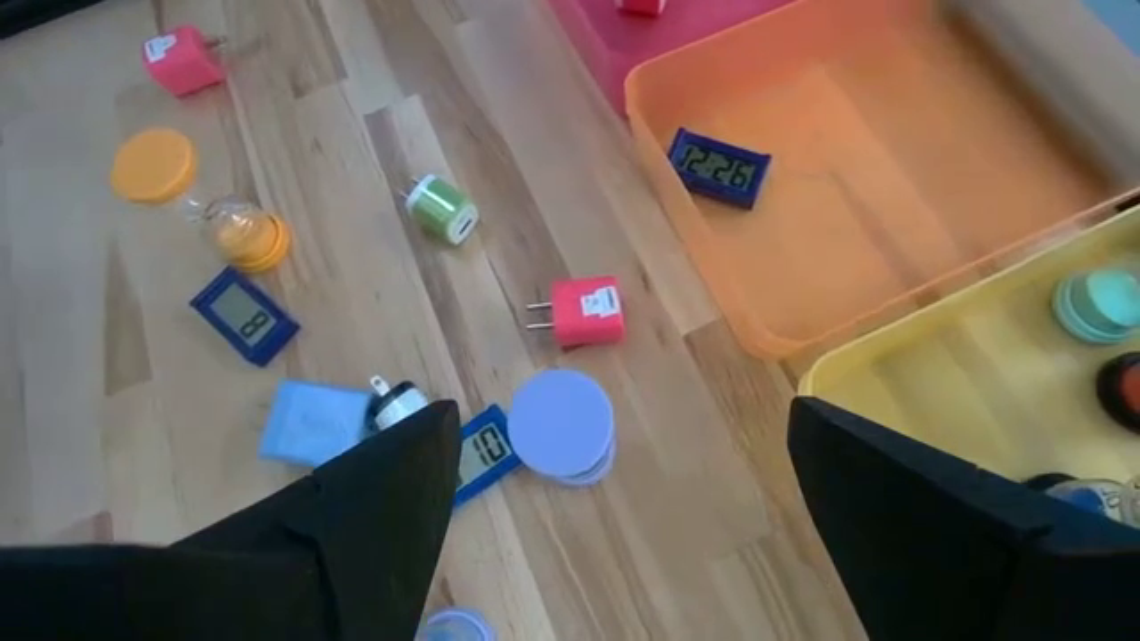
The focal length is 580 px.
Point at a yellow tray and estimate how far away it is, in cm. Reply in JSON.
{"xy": [998, 383], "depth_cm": 32.1}
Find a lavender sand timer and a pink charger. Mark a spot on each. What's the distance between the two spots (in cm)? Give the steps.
Lavender sand timer: at (563, 424), depth: about 23.5 cm
Pink charger: at (588, 312), depth: about 32.0 cm
Offset in the image plane: about 4.8 cm
Depth offset = 32.0 - 23.5 = 8.5 cm
Distance = sqrt(offset in the image plane^2 + depth offset^2) = sqrt(4.8^2 + 8.5^2) = 9.8 cm
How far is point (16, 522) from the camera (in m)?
0.34
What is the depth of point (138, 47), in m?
0.46
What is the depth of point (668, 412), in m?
0.33
